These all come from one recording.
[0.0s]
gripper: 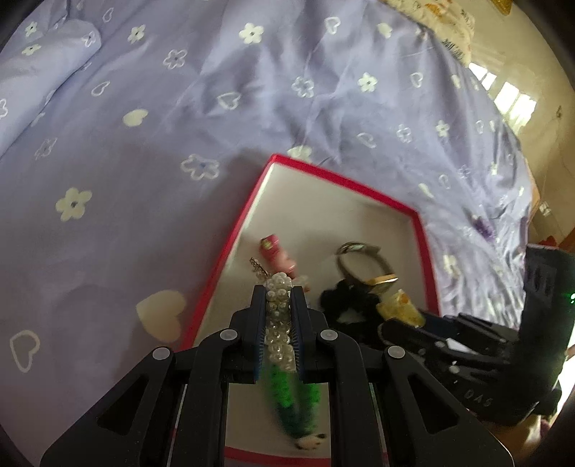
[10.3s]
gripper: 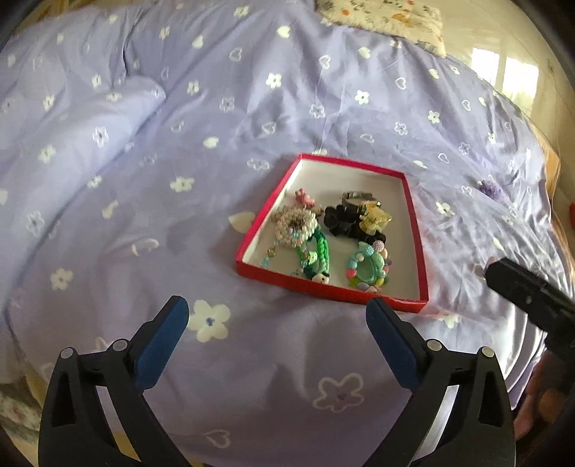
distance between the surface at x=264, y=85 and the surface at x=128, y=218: 45 cm.
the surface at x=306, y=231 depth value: 26 cm.
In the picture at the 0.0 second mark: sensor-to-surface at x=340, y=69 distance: 31 cm.
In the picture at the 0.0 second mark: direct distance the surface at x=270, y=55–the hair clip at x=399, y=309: 41 cm.
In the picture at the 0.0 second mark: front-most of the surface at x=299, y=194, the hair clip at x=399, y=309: The hair clip at x=399, y=309.
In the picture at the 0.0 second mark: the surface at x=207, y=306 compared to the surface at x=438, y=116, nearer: The surface at x=207, y=306.
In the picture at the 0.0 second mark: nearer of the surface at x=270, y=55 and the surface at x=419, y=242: The surface at x=419, y=242.
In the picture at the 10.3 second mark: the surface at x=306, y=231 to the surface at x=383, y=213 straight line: 11 cm.
